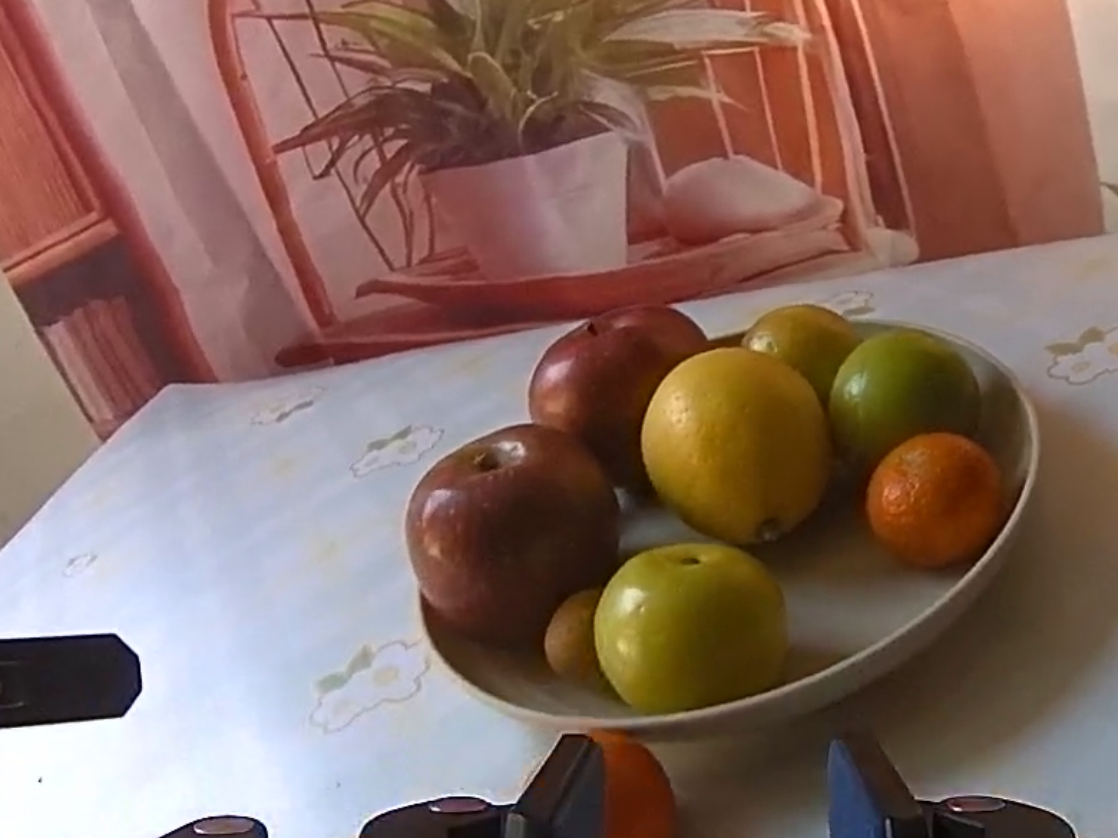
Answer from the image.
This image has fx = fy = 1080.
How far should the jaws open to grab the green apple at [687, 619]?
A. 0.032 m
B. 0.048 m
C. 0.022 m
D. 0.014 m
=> B.
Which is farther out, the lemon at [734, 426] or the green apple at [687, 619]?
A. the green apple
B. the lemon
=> B.
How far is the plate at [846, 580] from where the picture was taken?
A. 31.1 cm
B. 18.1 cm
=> A.
